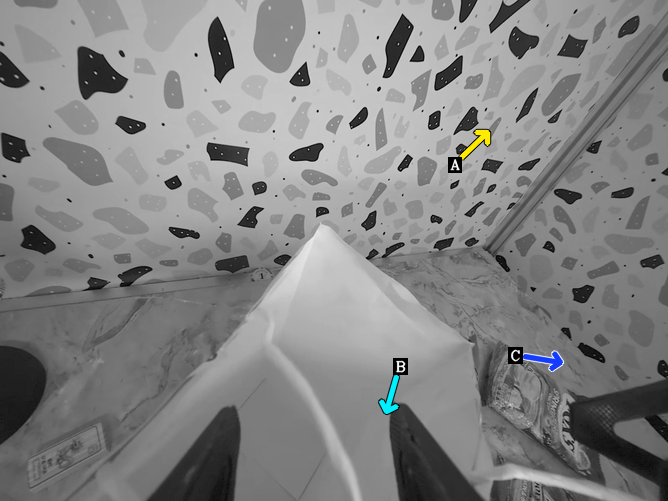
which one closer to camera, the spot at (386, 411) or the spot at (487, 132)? The spot at (386, 411) is in front.
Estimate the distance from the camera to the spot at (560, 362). Close to 53.9 centimeters.
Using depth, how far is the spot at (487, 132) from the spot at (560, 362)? Approximately 41.8 centimeters.
